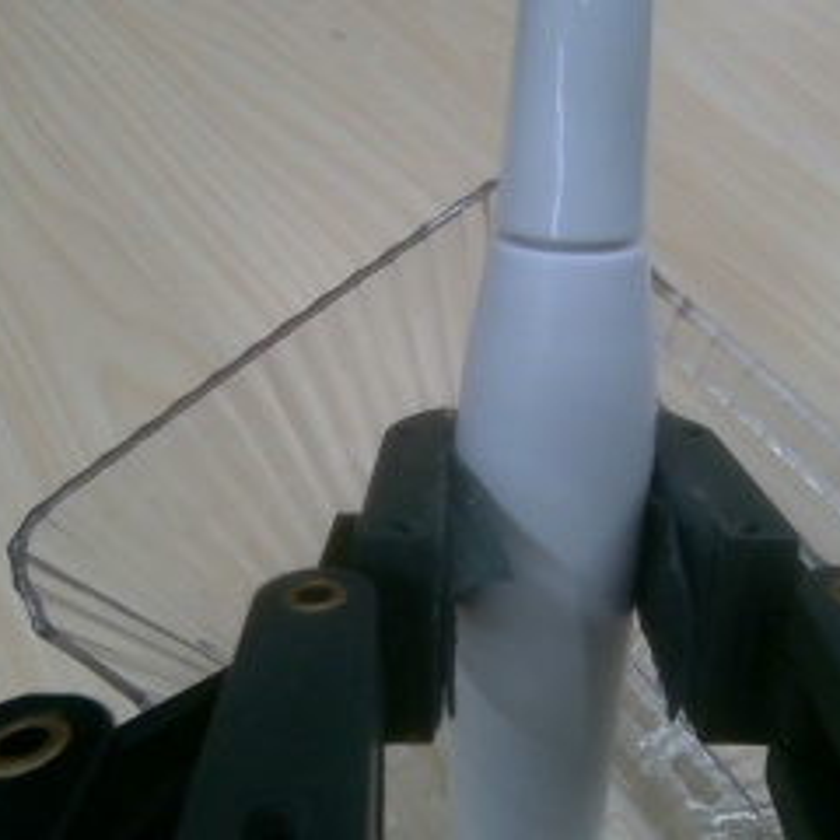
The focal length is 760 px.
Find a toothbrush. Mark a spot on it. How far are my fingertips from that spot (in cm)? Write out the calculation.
Where the fingertips would meet: pixel (531, 464), depth ≈ 11.2 cm
Toothbrush: pixel (558, 411), depth ≈ 8.3 cm
Forward = object depth - fingertip depth = 8.3 - 11.2 = -2.9 cm
Right of the fingertips ≈ 0.1 cm
Down from the fingertips ≈ -0.7 cm
Distance = √(forward² + right² + down²) = √((-2.9)² + 0.1² + (-0.7)²) = 3.0 cm
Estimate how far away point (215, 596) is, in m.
0.203
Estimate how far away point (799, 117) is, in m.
0.284
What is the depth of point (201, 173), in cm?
28.1
